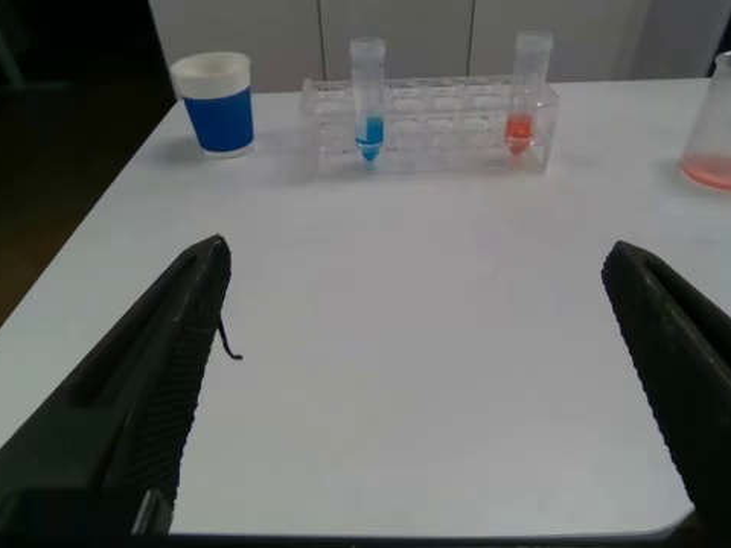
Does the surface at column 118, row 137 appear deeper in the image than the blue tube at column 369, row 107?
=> yes
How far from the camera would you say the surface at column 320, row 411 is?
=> about 286 millimetres
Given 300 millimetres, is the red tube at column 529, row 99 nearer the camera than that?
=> no
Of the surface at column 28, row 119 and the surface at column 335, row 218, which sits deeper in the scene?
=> the surface at column 28, row 119
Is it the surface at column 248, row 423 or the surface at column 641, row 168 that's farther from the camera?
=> the surface at column 641, row 168
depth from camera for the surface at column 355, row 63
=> about 436 millimetres
